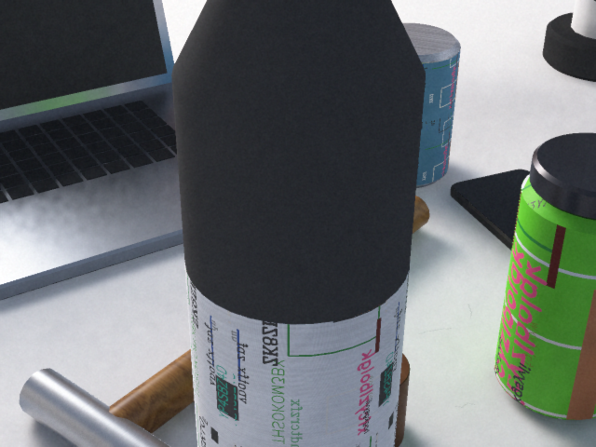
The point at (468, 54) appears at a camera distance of 95.4 cm.
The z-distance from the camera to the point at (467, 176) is 73.6 cm.
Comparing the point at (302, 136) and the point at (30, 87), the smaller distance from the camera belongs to the point at (302, 136).
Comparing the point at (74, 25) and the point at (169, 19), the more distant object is the point at (169, 19).
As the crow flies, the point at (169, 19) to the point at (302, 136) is 78.9 cm.
